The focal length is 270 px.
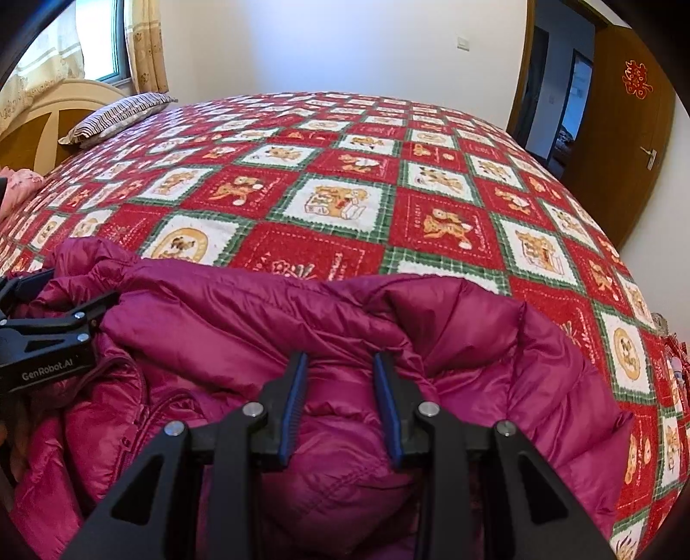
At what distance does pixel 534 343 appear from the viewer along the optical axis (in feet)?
0.34

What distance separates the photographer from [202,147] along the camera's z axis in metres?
0.33

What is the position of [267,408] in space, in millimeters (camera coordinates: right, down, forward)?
(-22, 36, 77)

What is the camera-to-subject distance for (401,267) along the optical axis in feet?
0.52

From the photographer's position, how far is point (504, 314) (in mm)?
111

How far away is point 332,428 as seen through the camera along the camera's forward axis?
9.0 cm

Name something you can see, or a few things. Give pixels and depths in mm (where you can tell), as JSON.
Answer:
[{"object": "brown door", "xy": [621, 129]}, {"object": "jacket", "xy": [242, 310], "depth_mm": 115}]

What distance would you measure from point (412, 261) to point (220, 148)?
322 mm

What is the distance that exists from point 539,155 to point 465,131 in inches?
127.38

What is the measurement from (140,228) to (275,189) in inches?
5.16

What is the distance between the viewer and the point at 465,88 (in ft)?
3.55

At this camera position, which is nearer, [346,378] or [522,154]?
[346,378]

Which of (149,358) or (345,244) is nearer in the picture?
(149,358)

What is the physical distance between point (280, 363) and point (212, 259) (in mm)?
89

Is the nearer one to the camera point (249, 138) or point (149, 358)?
point (149, 358)

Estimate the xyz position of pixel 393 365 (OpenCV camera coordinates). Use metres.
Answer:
(0.023, 0.028, 0.103)

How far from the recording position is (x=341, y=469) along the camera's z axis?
0.07 m

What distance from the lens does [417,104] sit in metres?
0.64
